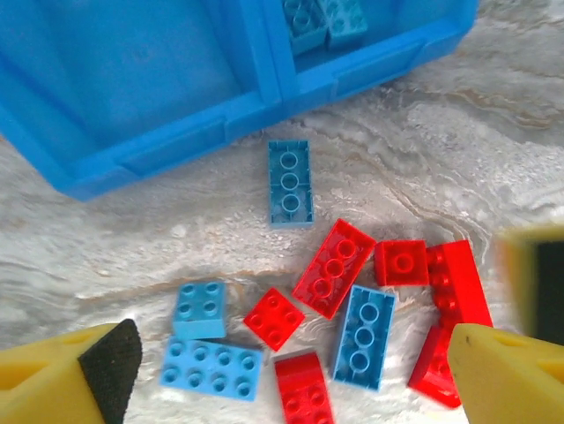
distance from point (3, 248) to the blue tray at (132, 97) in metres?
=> 0.150 m
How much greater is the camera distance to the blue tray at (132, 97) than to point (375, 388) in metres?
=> 0.058 m
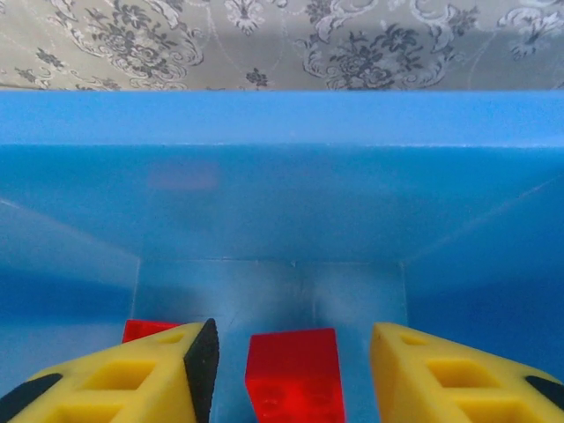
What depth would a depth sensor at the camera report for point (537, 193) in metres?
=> 0.075 m
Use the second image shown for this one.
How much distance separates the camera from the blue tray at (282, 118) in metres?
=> 0.061 m
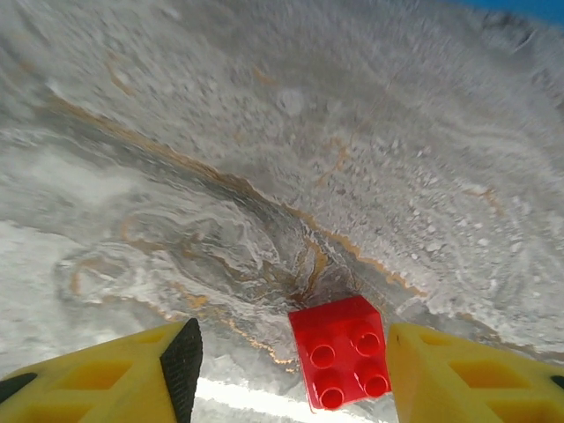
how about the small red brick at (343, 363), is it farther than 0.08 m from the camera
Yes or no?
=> yes
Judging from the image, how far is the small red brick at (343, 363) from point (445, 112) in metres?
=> 0.106 m
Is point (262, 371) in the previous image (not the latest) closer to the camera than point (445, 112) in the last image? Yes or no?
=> yes
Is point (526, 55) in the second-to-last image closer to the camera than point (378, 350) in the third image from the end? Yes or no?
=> yes
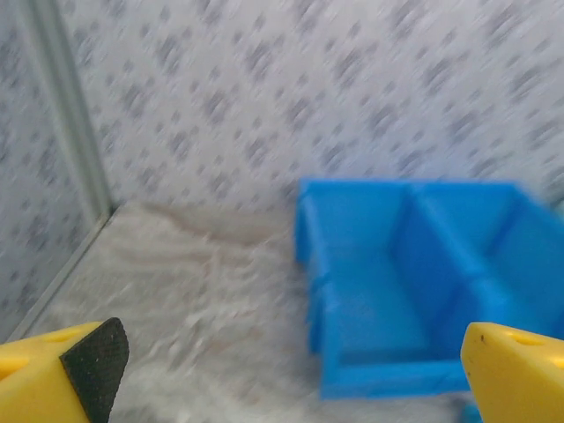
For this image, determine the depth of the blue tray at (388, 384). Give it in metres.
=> 0.301 m
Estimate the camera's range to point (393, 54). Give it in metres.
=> 0.432 m
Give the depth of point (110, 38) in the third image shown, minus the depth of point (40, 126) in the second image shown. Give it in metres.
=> 0.060 m
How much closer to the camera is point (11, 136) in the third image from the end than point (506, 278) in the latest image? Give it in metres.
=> 0.410 m
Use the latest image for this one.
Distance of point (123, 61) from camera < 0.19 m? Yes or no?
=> no
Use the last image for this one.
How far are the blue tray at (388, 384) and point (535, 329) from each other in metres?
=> 0.236 m
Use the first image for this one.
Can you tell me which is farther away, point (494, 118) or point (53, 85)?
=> point (494, 118)
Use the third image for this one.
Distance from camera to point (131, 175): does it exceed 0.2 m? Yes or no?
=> no
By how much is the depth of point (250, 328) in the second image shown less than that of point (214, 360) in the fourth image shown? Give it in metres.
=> 0.204 m
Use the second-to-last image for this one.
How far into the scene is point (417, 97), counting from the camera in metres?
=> 0.137 m
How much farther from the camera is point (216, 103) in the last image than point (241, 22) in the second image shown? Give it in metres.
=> 0.334 m
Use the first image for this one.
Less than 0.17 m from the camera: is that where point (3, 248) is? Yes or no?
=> no
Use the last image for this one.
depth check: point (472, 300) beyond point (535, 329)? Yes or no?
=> no
